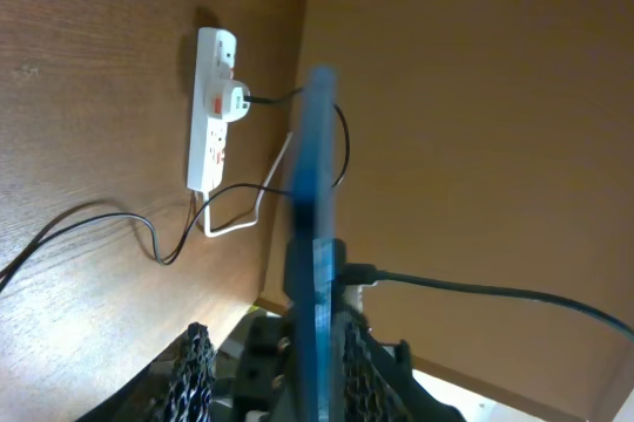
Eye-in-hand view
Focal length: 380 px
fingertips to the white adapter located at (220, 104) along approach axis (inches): 15.4
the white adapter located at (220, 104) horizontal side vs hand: left
